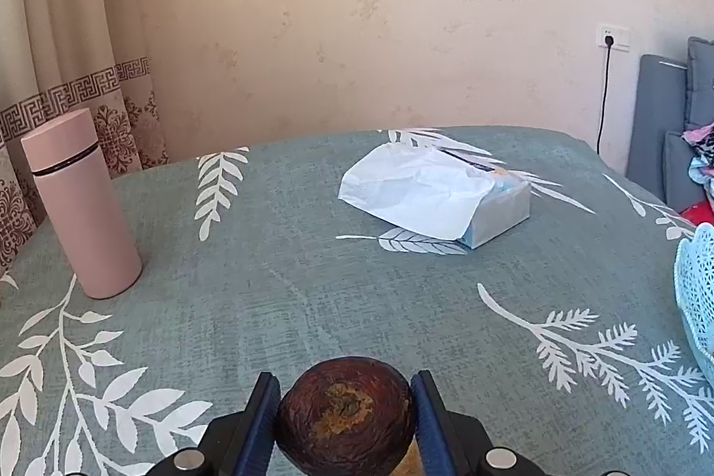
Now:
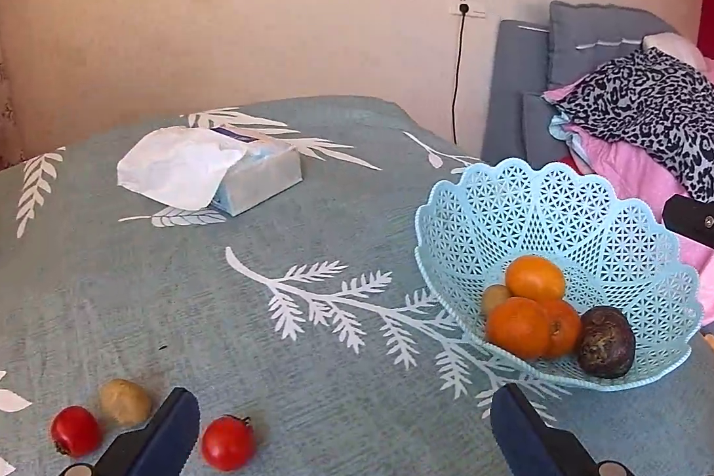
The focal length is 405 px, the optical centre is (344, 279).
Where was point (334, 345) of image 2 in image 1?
[604, 399]
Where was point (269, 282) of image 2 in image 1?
[532, 328]
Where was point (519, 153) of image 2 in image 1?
[660, 194]
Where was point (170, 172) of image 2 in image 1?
[407, 193]
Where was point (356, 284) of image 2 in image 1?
[610, 335]
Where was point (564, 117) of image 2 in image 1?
[703, 160]
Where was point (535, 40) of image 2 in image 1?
[675, 77]
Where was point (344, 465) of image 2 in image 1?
out of view
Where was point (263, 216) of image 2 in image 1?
[506, 252]
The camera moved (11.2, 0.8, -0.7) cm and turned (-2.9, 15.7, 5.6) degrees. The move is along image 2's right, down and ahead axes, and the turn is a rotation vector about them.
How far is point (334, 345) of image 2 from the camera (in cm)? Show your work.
Match in image 1: (604, 399)
Lens distortion: too large to triangulate
Depth ≈ 25.1 cm
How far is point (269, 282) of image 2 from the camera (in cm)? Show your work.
Match in image 1: (532, 328)
Lens distortion: too large to triangulate
Depth ≈ 29.2 cm
